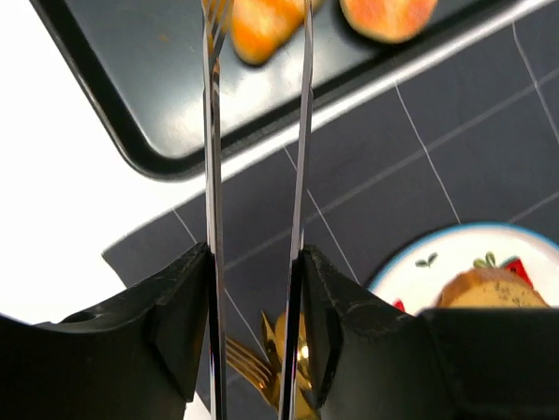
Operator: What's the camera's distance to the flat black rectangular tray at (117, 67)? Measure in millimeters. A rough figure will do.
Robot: 270 mm.
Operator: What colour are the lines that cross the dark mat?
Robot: The lines across the dark mat are light grey or white.
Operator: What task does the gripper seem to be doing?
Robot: It seems to be moving bread-like food items between a baking tray and a plate.
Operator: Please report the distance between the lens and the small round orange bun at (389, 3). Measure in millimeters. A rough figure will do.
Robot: 242 mm.
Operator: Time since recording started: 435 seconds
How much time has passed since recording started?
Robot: 435 seconds
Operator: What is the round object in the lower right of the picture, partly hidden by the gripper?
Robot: It is a white plate with a blue rim and red and green decorations, with a piece of bread-like food on it.
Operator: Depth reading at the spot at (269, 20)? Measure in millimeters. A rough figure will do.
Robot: 240 mm.
